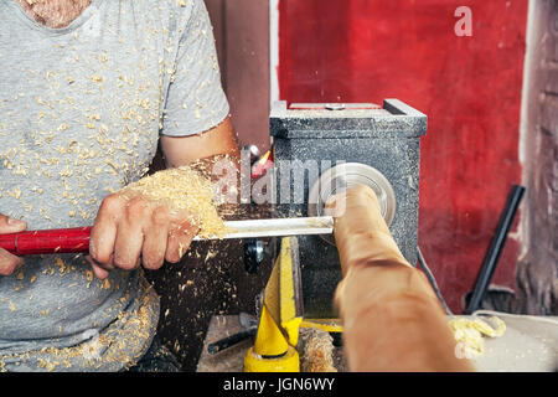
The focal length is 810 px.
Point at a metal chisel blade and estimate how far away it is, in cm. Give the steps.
Pixel: (277, 227)
Edges: (194, 238), (332, 223)
Size in the image = √((332 - 194)² + (238 - 223)²) = 139 px
Physical size ≈ 12.5 cm
Distance = focal length · physical size / size in the image = 810 · 12.5 / 139 = 72.8 cm
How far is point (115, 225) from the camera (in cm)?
75.2
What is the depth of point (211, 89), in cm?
104.7
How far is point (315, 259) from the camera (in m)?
0.81
